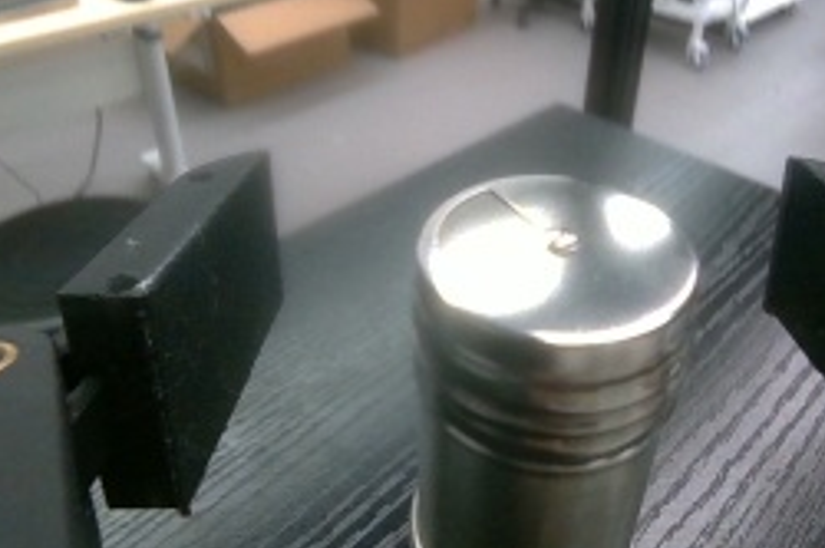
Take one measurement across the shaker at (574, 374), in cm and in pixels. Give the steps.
Real span ≈ 3.6 cm
Edge pixels: (420, 371), (678, 377)
Span in pixels = √((678 - 420)² + (377 - 371)²) = 258 px
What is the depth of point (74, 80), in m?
1.52
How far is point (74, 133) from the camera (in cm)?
203.8
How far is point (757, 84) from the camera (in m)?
2.50
